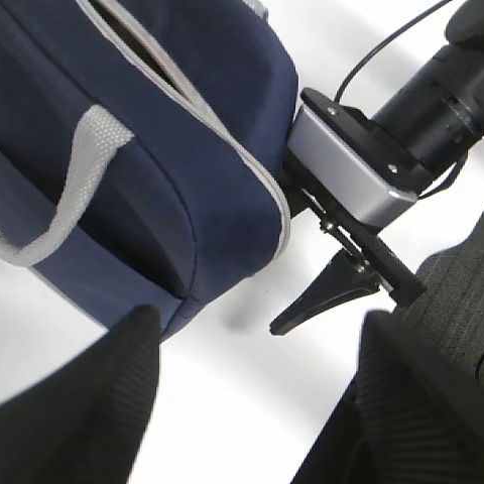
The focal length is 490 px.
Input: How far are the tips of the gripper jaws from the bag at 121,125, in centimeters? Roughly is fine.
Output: around 12 centimeters
